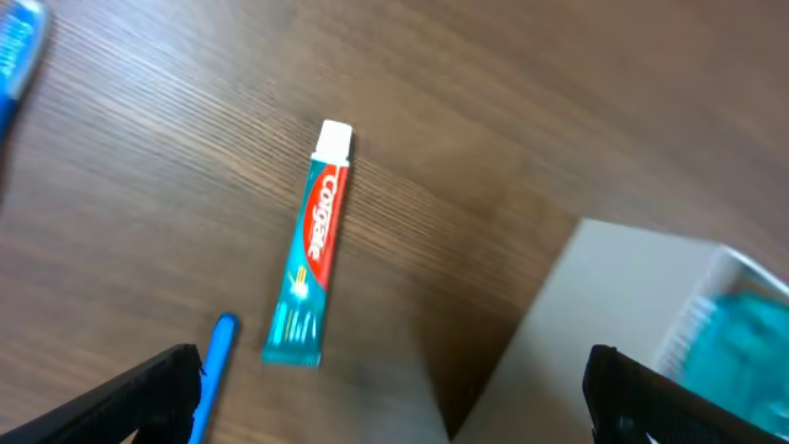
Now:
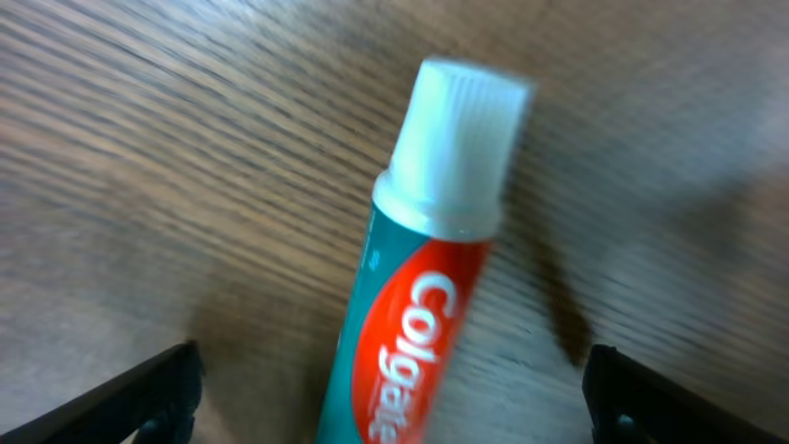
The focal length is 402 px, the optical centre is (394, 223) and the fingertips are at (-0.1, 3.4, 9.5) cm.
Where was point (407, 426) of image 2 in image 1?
[323, 246]
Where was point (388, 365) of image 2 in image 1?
[316, 214]
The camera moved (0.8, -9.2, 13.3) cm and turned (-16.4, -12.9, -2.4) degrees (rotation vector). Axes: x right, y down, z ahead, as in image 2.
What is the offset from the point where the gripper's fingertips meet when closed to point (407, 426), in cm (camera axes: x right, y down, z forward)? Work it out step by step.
Match in image 1: (323, 246)
Lens distortion: small
Corrected for the turn = (323, 246) rotated by (16.4, 12.9, 2.4) degrees = (416, 128)
Parallax in y = 128 - 426 = -298 px
Pixels from centre = 128 - 223 = -95 px
Depth = (focal length × move down - pixels from centre × move ahead) / parallax = (402 × (-9.2) - (-95) × 13.3) / (-298) = (-3698.4 - (-1263.5)) / (-298) = -2434.9 / (-298) = 8.2 cm
Right of the camera = (x - centre x) × depth / focal length = (407 - 394) × 8.2 / 402 = 0.3 cm
Down from the camera = (y - centre y) × depth / focal length = (426 - 223) × 8.2 / 402 = 4.1 cm
From the fingertips = (right, down, depth) - fingertips = (0.3, 4.1, 8.2) - (-0.1, 3.4, 9.5) = (0.4, 0.7, -1.3) cm
Between the fingers? yes
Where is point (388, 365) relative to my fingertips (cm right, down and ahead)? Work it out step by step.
Match in image 1: (316, 214)
Lens distortion: small
Corrected for the turn = (316, 214) rotated by (16.4, 12.9, 2.4) degrees = (409, 94)
Parallax in y = 94 - 365 = -271 px
Pixels from centre = 94 - 223 = -129 px
Depth = (focal length × move down - pixels from centre × move ahead) / parallax = (402 × (-9.2) - (-129) × 13.3) / (-271) = (-3698.4 - (-1715.7)) / (-271) = -1982.7 / (-271) = 7.3 cm
Right of the camera = (x - centre x) × depth / focal length = (388 - 394) × 7.3 / 402 = -0.1 cm
Down from the camera = (y - centre y) × depth / focal length = (365 - 223) × 7.3 / 402 = 2.6 cm
From the fingertips = (right, down, depth) - fingertips = (-0.1, 2.6, 7.3) - (-0.1, 3.4, 9.5) = (0.0, -0.8, -2.2) cm
Between the fingers? maybe
